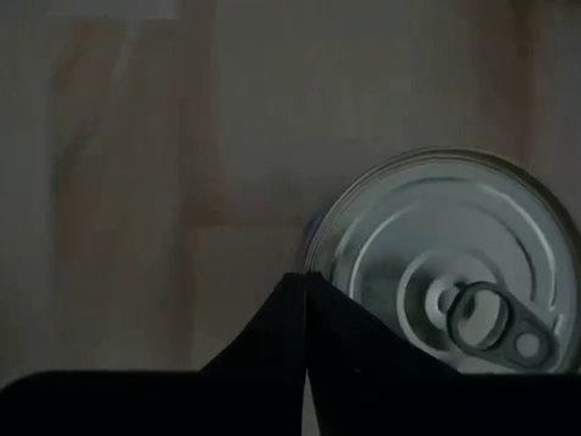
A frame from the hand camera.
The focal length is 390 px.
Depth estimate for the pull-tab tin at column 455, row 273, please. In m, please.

0.140 m

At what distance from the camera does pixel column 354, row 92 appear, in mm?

150 mm

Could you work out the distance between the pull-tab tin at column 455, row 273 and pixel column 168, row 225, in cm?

10.3 cm

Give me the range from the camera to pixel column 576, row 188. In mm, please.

161 mm

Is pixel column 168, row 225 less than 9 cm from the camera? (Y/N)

N

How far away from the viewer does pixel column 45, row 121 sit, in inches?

5.3 in

